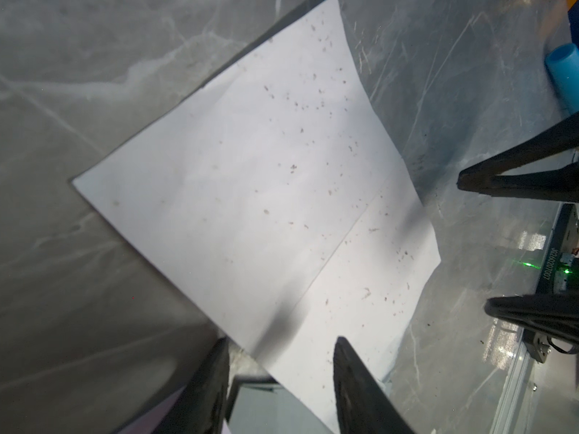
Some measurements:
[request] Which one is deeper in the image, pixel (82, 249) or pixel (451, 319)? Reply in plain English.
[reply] Comparing pixel (451, 319) with pixel (82, 249), the object at greater depth is pixel (451, 319).
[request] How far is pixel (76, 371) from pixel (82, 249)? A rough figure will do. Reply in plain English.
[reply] The direct distance between pixel (76, 371) and pixel (82, 249) works out to 0.03 m.
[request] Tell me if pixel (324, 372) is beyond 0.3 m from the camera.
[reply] no
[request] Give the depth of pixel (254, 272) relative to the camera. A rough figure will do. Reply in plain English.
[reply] Pixel (254, 272) lies at roughly 0.10 m from the camera.
